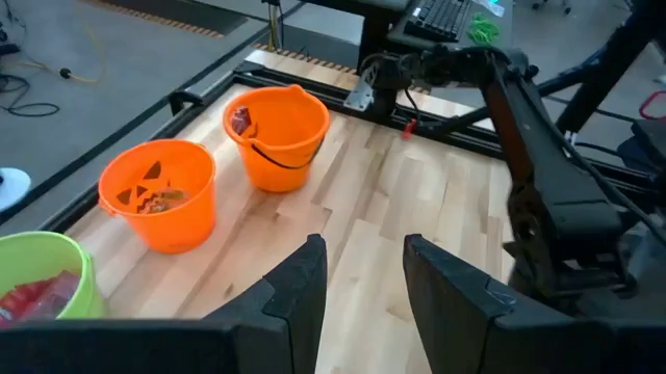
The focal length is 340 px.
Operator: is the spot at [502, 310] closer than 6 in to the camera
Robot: yep
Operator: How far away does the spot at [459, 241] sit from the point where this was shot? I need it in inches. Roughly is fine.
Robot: Approximately 23 in.
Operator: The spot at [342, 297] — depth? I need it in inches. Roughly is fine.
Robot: Maybe 19 in.
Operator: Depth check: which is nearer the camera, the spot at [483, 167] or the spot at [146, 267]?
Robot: The nearer one is the spot at [146, 267].
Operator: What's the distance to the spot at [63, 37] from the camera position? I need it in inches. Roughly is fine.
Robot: The spot at [63, 37] sits about 105 in away.
